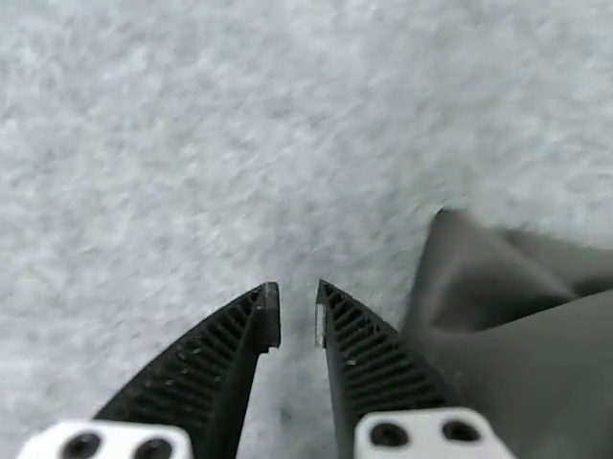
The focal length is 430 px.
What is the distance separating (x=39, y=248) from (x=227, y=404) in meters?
0.09

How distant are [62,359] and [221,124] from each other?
0.305 feet

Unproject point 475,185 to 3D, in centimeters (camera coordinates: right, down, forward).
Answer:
(6.5, -1.5, 15.8)

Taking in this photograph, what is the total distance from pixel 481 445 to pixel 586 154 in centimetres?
13.4

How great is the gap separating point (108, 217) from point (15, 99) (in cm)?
4.7

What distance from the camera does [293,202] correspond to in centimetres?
15.2

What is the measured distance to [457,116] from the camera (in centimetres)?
15.7

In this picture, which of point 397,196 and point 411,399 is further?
point 397,196

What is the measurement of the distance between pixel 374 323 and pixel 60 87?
0.12 meters

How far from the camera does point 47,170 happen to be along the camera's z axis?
5.56 inches

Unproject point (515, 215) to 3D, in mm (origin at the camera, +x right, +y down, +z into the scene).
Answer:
(80, -4, 158)

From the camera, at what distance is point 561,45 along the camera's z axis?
15.8cm

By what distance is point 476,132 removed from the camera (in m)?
0.16

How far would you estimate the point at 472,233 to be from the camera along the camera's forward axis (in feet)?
0.51

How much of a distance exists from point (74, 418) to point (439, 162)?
0.497ft

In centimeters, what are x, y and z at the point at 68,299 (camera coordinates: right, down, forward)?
(-7.4, 2.4, 14.2)

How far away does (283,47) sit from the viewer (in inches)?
5.97

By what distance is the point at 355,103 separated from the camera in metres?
0.15

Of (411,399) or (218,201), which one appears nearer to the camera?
(411,399)

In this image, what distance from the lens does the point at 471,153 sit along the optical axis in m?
0.16

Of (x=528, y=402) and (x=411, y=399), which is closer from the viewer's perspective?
(x=411, y=399)
